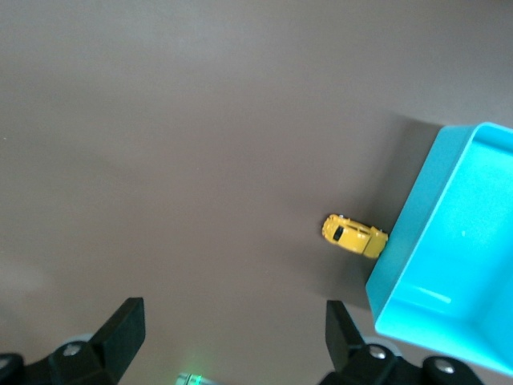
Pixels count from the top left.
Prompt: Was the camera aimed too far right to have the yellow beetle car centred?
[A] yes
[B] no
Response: B

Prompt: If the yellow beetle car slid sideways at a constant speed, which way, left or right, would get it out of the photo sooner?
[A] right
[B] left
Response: A

